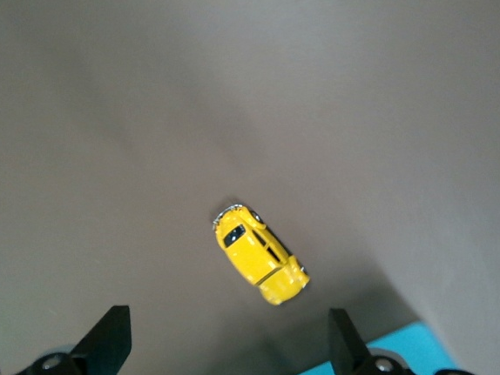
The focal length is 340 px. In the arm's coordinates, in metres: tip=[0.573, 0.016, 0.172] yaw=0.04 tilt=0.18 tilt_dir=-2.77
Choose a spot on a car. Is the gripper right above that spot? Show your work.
Car: at (260, 255)
Spot straight below the gripper: (272, 221)
Gap right in the picture ≈ -0.007 m
Gap up in the picture ≈ -0.025 m
Picture right, in the arm's axes = (cos(yaw), sin(yaw)) = (cos(0.04), sin(0.04)) = (0.999, 0.040)
Picture up, in the arm's axes = (-sin(yaw), cos(yaw)) = (-0.040, 0.999)
Move = gap right × picture right + gap up × picture up = -0.007 × (0.999, 0.040) + (-0.025) × (-0.040, 0.999) = (-0.006, -0.025) m
Target = tip + move = (0.573, 0.016) + (-0.006, -0.025) = (0.567, -0.009) m
Length of the move = √((-0.006)² + (-0.025)²) = 0.026 m
Lined up (within 0.02 m)? 0.026 ≥ 0.02, so no
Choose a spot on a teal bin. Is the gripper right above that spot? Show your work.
Teal bin: at (422, 350)
Spot straight below the gripper: (272, 221)
Gap right in the picture ≈ 0.149 m
Gap up in the picture ≈ -0.124 m
Picture right, in the arm's axes = (cos(yaw), sin(yaw)) = (cos(0.04), sin(0.04)) = (0.999, 0.040)
Picture up, in the arm's axes = (-sin(yaw), cos(yaw)) = (-0.040, 0.999)
Move = gap right × picture right + gap up × picture up = 0.149 × (0.999, 0.040) + (-0.124) × (-0.040, 0.999) = (0.154, -0.118) m
Target = tip + move = (0.573, 0.016) + (0.154, -0.118) = (0.727, -0.102) m
Length of the move = √(0.154² + (-0.118)²) = 0.194 m
Lined up (within 0.02 m)? 0.194 ≥ 0.02, so no
